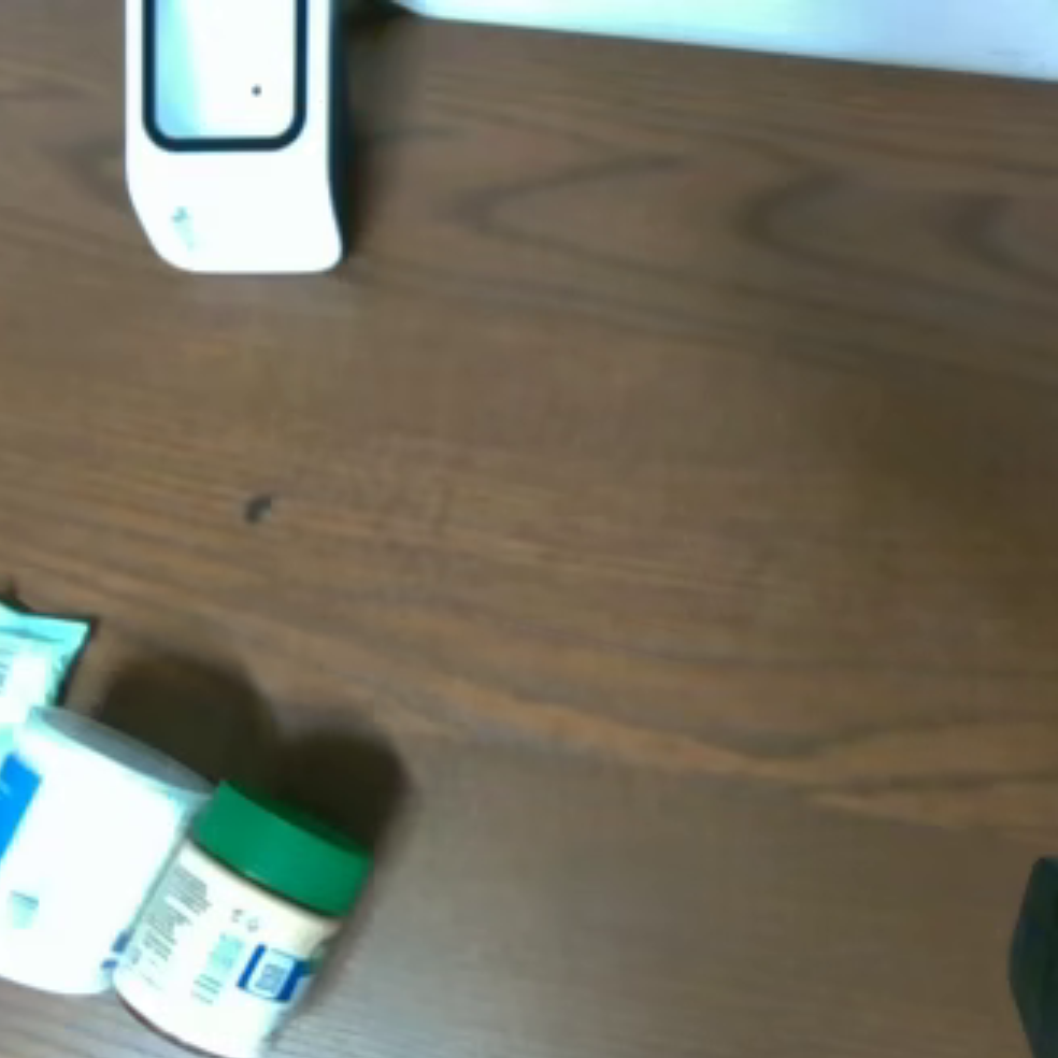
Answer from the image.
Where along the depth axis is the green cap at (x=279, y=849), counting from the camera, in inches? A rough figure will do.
~15 inches

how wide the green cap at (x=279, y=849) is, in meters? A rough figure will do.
~0.03 meters

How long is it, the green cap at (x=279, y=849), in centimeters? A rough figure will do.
~6 centimeters

